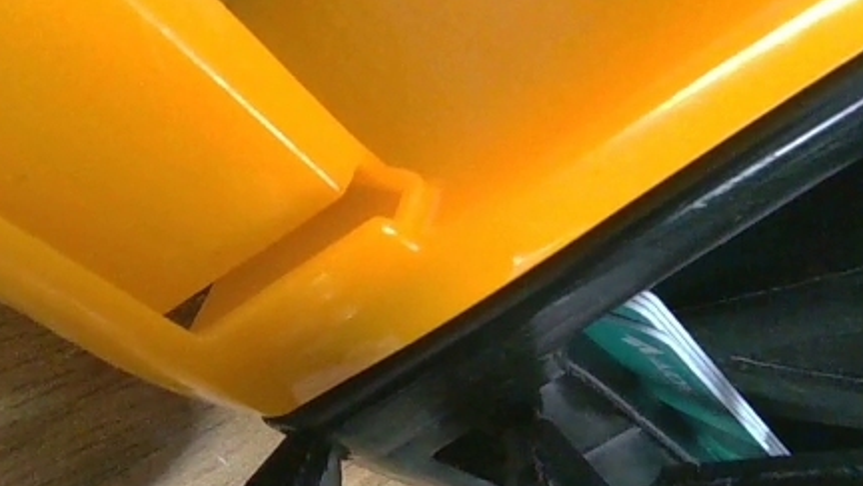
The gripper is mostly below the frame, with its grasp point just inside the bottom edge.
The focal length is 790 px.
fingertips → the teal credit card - 3 cm
